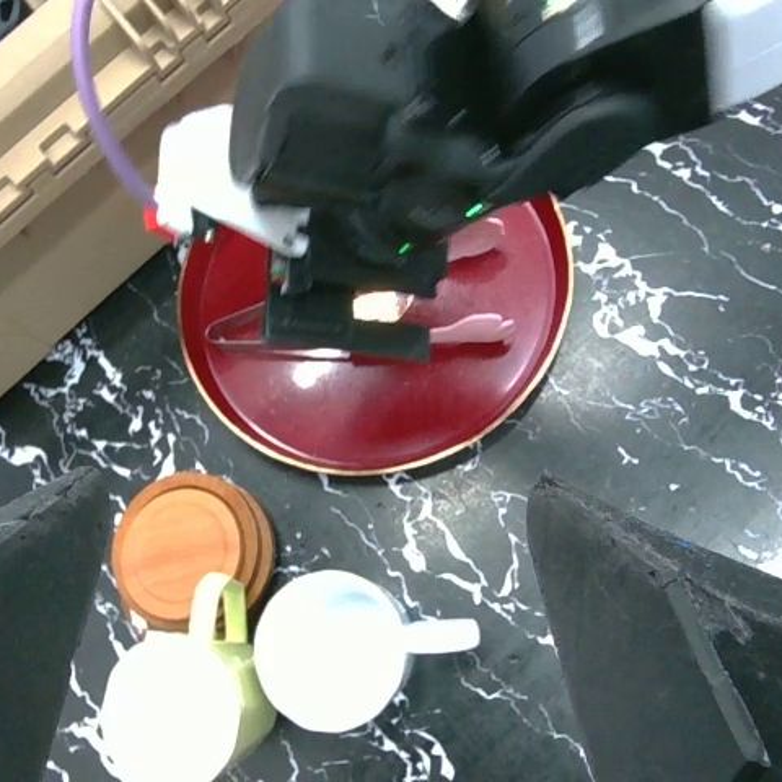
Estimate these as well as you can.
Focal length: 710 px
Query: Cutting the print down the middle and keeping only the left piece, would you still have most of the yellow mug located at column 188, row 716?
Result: Yes
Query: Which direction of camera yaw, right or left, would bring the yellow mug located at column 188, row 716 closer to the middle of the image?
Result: Left
